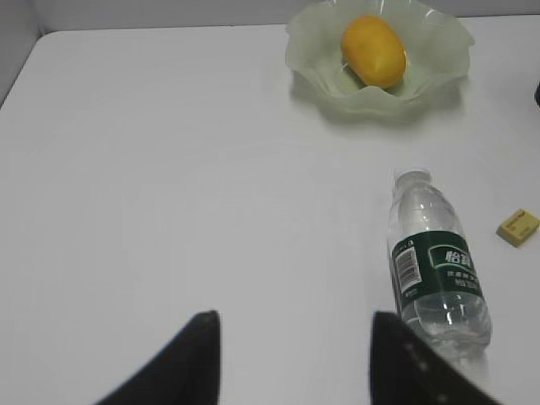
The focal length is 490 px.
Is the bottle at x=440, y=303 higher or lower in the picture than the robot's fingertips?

Higher.

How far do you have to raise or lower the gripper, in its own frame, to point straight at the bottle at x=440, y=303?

Down by 10.4 centimetres.

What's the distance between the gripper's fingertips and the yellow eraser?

38.1 centimetres.

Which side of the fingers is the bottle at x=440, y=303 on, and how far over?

Right by 10.5 centimetres.

